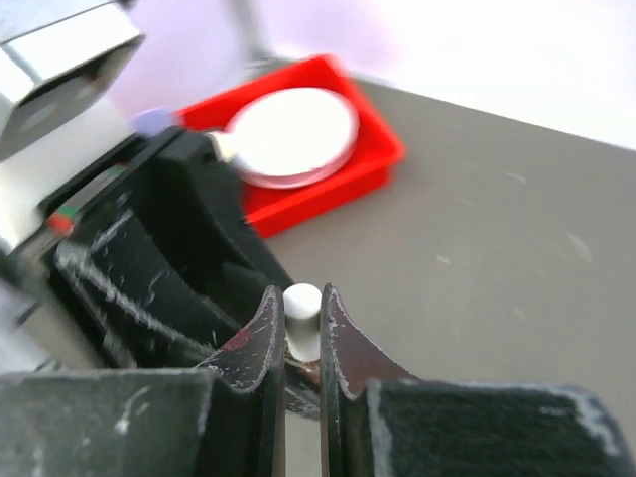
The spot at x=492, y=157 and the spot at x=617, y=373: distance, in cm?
34.8cm

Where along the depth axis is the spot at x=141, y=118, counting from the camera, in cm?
62.0cm

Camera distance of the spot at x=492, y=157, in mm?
637mm

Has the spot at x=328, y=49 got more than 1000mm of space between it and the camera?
no

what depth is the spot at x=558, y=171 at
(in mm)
603mm

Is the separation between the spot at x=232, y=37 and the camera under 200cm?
yes

